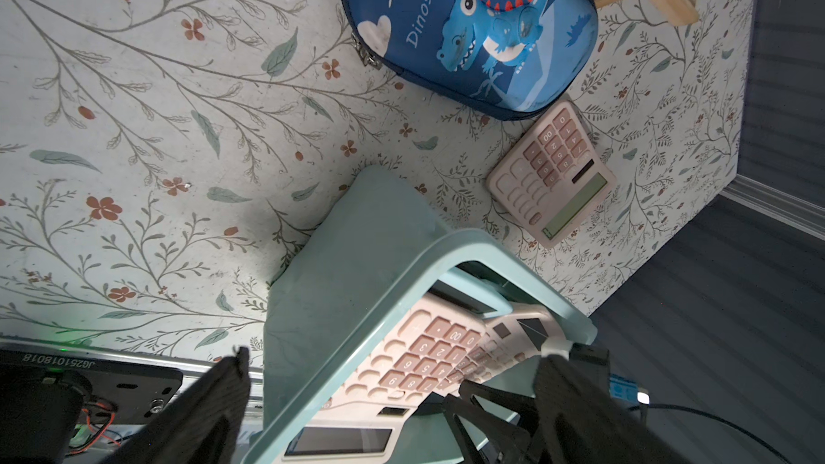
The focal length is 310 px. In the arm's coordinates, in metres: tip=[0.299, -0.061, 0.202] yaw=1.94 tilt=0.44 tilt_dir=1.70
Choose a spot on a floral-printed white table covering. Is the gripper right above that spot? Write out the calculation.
Floral-printed white table covering: pixel (174, 113)
Going straight down, the gripper lands at: (285, 139)
Offset right in the picture ~ -0.066 m
Offset up in the picture ~ 0.029 m
Picture right, in the arm's axes = (cos(yaw), sin(yaw)) = (cos(1.94), sin(1.94)) = (-0.361, 0.933)
Picture up, in the arm's axes = (-sin(yaw), cos(yaw)) = (-0.933, -0.361)
Move = offset right * picture right + offset up * picture up = -0.066 * (-0.361, 0.933) + 0.029 * (-0.933, -0.361) = (-0.003, -0.072) m
New position = tip + move = (0.299, -0.061) + (-0.003, -0.072) = (0.296, -0.133) m
Length of the move = sqrt((-0.003)**2 + (-0.072)**2) = 0.072 m
Lined up (within 0.02 m)? 0.072 >= 0.02, so no
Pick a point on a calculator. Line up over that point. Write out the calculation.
Calculator: pixel (550, 181)
Going straight down, the gripper lands at: (285, 139)
Offset right in the picture ~ 0.285 m
Offset up in the picture ~ -0.088 m
Picture right, in the arm's axes = (cos(yaw), sin(yaw)) = (cos(1.94), sin(1.94)) = (-0.361, 0.933)
Picture up, in the arm's axes = (-sin(yaw), cos(yaw)) = (-0.933, -0.361)
Move = offset right * picture right + offset up * picture up = 0.285 * (-0.361, 0.933) + (-0.088) * (-0.933, -0.361) = (-0.021, 0.298) m
New position = tip + move = (0.299, -0.061) + (-0.021, 0.298) = (0.278, 0.237) m
Length of the move = sqrt((-0.021)**2 + 0.298**2) = 0.299 m
Lined up already (within 0.02 m)? 0.299 >= 0.02, so no
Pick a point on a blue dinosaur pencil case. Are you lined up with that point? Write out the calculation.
Blue dinosaur pencil case: pixel (465, 7)
Going straight down, the gripper lands at: (285, 139)
Offset right in the picture ~ 0.126 m
Offset up in the picture ~ 0.083 m
Picture right, in the arm's axes = (cos(yaw), sin(yaw)) = (cos(1.94), sin(1.94)) = (-0.361, 0.933)
Picture up, in the arm's axes = (-sin(yaw), cos(yaw)) = (-0.933, -0.361)
Move = offset right * picture right + offset up * picture up = 0.126 * (-0.361, 0.933) + 0.083 * (-0.933, -0.361) = (-0.123, 0.088) m
New position = tip + move = (0.299, -0.061) + (-0.123, 0.088) = (0.176, 0.027) m
Length of the move = sqrt((-0.123)**2 + 0.088**2) = 0.151 m
Lined up (within 0.02 m)? 0.151 >= 0.02, so no
